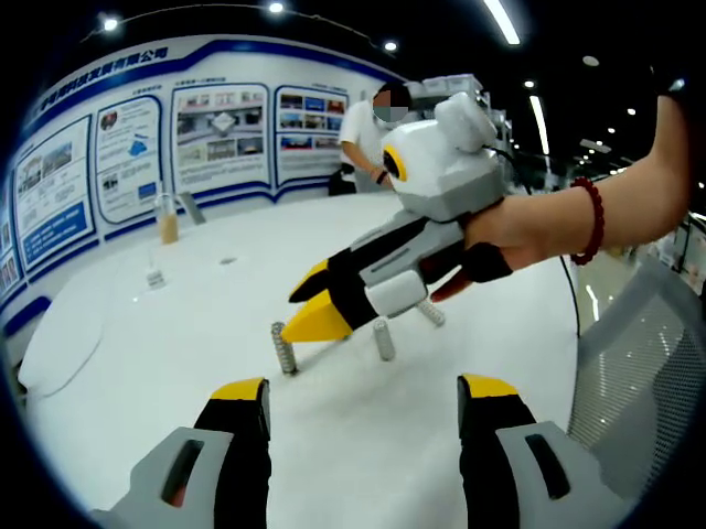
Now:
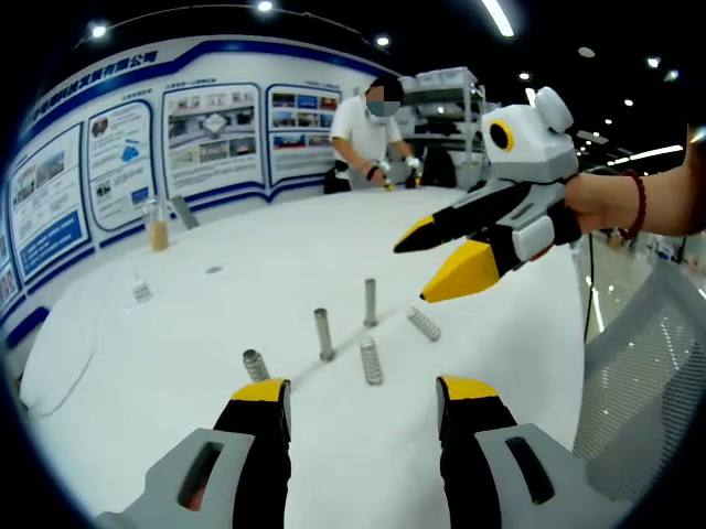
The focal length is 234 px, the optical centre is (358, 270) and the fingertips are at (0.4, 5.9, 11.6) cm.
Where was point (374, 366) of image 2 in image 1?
[387, 343]
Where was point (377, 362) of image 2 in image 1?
[390, 340]
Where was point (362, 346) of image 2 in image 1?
[375, 327]
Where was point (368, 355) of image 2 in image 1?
[381, 335]
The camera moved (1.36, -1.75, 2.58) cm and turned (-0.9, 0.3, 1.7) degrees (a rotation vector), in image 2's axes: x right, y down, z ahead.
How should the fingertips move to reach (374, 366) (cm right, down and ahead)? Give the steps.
In image 1: (387, 343)
Lens distortion: too large to triangulate
Depth by eye ≈ 20.5 cm
Right of the camera ≈ 1.4 cm
Down from the camera ≈ 8.9 cm
Offset = (right, down, depth) - fingertips = (1.4, 8.9, 20.5) - (0.4, 5.9, 11.6) = (1.0, 3.0, 8.9) cm
Would closing now pinch that exact spot? no
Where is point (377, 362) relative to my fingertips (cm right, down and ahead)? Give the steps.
In image 1: (390, 340)
Lens distortion: small
Without the rotation = (390, 340) rotated by (0.9, -0.3, -1.7) degrees = (391, 335)
Parallax in y = 335 - 362 = -27 px
Pixels from centre = 335 - 270 = 65 px
Depth = (focal length × move down - pixels from centre × move ahead) / parallax = (234 × (-1.75) - 65 × 2.58) / (-27) = (-409.5 - 167.7) / (-27) = -577.2 / (-27) = 21.4 cm
Right of the camera ≈ 1.8 cm
Down from the camera ≈ 8.9 cm
Offset = (right, down, depth) - fingertips = (1.8, 8.9, 21.4) - (0.4, 5.9, 11.6) = (1.4, 3.0, 9.8) cm
Would closing now pinch that exact spot? no
